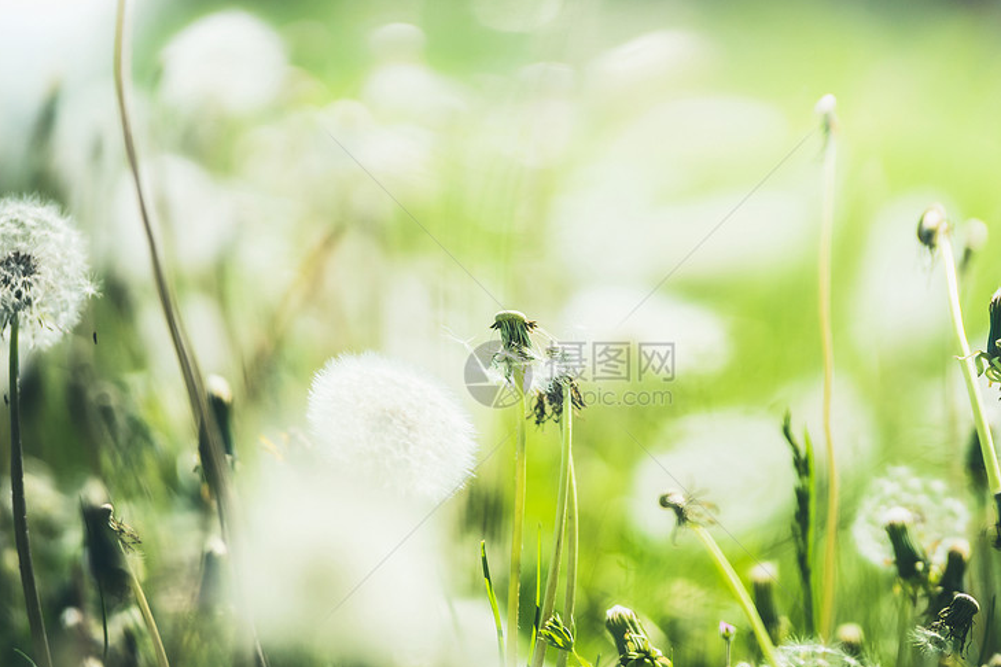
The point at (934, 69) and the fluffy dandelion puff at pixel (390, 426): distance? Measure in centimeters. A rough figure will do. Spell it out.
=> seventeen centimetres
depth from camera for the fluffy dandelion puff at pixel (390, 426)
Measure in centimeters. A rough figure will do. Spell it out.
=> twenty-three centimetres
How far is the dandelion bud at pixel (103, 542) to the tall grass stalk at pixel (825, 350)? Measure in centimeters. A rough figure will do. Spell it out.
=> twenty centimetres
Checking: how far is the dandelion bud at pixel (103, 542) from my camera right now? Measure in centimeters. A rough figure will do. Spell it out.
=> twenty-four centimetres
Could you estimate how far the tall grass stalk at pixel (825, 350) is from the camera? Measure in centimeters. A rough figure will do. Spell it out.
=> twenty-three centimetres
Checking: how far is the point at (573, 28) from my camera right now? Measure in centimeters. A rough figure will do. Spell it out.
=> twenty-three centimetres
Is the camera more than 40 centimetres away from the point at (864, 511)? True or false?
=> false
